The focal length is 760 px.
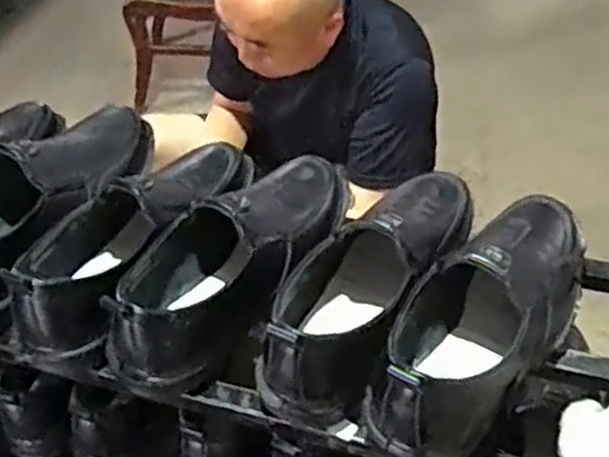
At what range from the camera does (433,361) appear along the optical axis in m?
0.58

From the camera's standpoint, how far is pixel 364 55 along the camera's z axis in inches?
50.61

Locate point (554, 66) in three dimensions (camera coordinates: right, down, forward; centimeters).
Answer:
(84.3, -54.6, 255.5)

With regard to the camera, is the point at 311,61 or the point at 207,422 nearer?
the point at 207,422

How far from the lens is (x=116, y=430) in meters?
0.76

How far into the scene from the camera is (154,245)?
60.5cm

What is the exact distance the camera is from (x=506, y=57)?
2621 millimetres

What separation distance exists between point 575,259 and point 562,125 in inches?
72.40

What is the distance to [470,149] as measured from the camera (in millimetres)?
2288

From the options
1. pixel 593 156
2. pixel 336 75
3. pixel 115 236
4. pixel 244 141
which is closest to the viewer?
pixel 115 236

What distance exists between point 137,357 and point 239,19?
2.183 feet

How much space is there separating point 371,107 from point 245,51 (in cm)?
24.0

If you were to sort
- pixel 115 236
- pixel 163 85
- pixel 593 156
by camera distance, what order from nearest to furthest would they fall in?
pixel 115 236 → pixel 593 156 → pixel 163 85

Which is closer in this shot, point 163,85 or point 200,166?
point 200,166

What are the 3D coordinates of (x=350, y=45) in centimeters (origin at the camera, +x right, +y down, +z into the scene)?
(7.9, -31.4, 130.3)

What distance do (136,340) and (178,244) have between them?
0.328 ft

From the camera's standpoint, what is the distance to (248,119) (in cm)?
154.3

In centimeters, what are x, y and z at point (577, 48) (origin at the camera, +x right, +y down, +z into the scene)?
(95.3, -62.6, 264.7)

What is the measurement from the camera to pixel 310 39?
1.15 metres

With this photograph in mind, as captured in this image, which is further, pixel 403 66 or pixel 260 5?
pixel 403 66

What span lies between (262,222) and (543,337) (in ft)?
0.77

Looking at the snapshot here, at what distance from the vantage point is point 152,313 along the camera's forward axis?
0.55m

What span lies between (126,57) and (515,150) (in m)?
1.36
